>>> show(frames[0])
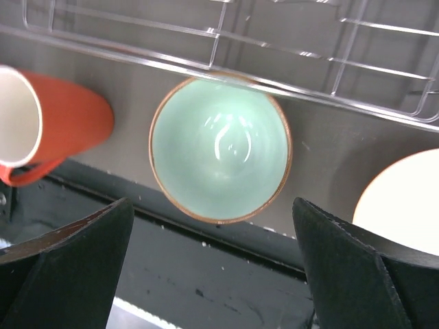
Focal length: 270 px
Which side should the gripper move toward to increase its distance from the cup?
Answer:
Right
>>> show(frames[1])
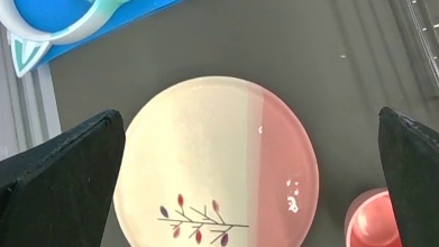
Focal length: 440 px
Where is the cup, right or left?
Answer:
Right
